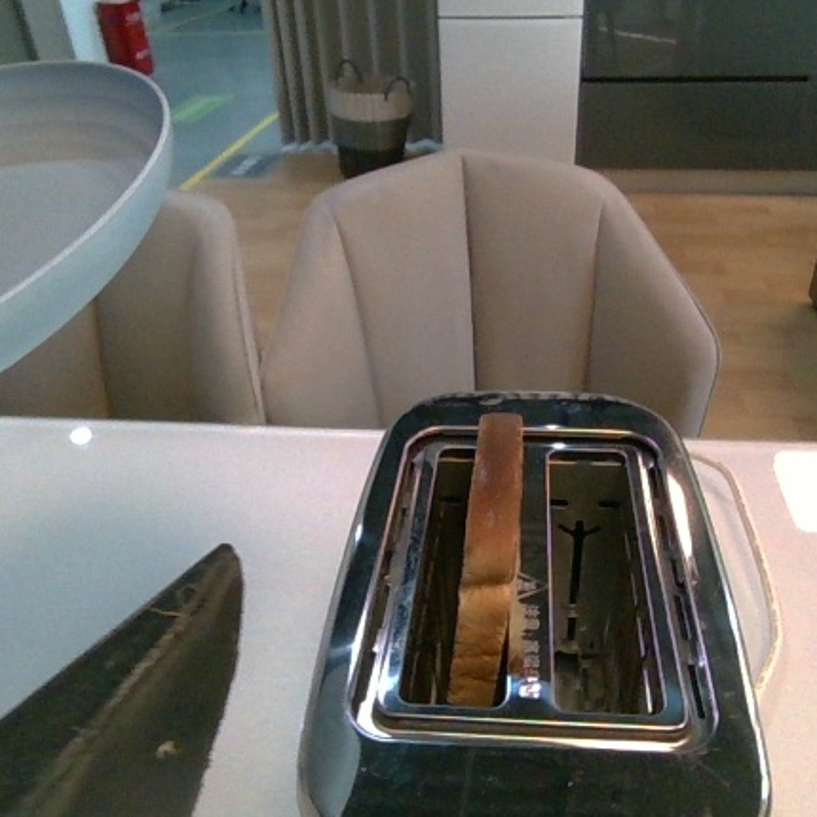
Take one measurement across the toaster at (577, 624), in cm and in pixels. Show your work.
Physical size ≈ 15.0 cm
Opposite edges: (327, 624), (736, 624)
Size in the image = 736 - 327 = 409 px
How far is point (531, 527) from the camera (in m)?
0.318
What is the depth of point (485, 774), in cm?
22.6
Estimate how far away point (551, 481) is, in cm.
37.2
